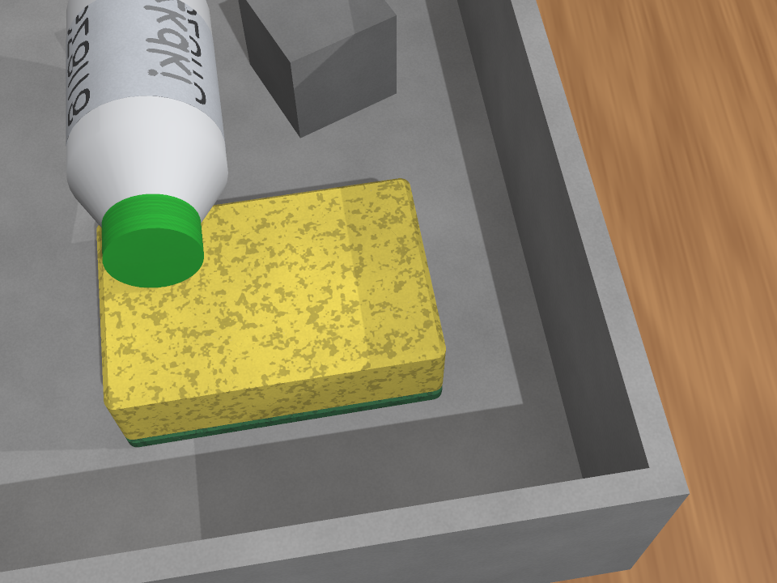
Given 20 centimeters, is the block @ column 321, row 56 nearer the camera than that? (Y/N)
N
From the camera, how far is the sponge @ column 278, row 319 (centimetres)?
I'd say 32.4 centimeters.
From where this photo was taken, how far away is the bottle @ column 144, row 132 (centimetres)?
The camera is 31.1 centimeters from the bottle @ column 144, row 132.
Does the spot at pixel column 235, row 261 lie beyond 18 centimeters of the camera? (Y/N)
Y
